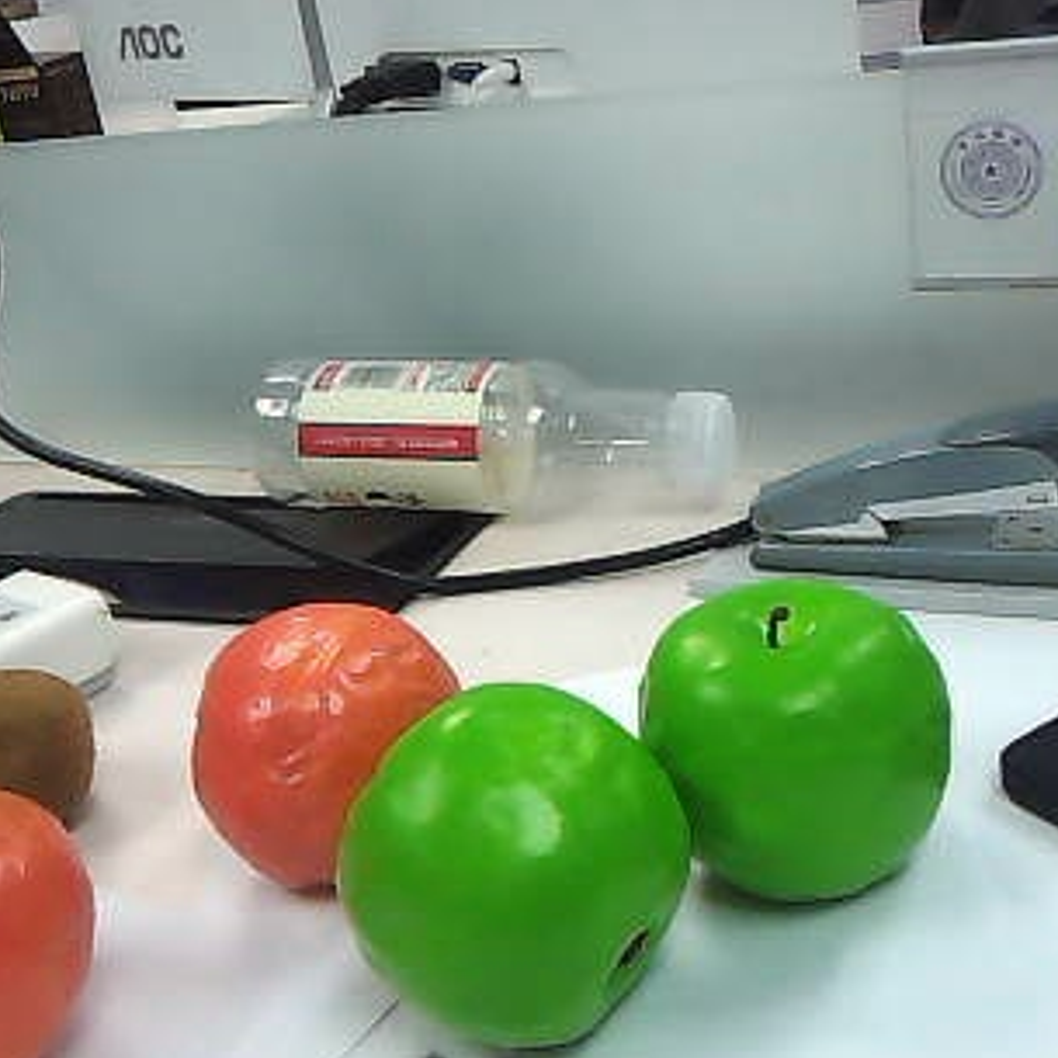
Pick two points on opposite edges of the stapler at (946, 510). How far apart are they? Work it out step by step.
Real size ~ 5.3 cm
Endpoints: (946, 424), (946, 577)
Size in the image = 577 - 424 = 153 px
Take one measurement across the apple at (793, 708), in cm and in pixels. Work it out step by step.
Real size ~ 7.9 cm
Endpoints: (738, 590), (873, 879)
Size in the image = sqrt((873 - 738)**2 + (879 - 590)**2) = 319 px
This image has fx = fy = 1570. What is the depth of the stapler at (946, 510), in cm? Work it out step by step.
Depth = focal length * real size / size in the image = 1570 * 5.3 / 153 = 54.4 cm
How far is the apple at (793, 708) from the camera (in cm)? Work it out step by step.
Depth = focal length * real size / size in the image = 1570 * 7.9 / 319 = 38.9 cm
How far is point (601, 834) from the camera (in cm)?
34.5
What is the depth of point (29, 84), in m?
1.07
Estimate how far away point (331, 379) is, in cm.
66.6
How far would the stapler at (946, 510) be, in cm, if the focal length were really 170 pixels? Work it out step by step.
Depth = focal length * real size / size in the image = 170 * 5.3 / 153 = 5.9 cm
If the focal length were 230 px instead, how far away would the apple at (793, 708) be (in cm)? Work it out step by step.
Depth = focal length * real size / size in the image = 230 * 7.9 / 319 = 5.7 cm
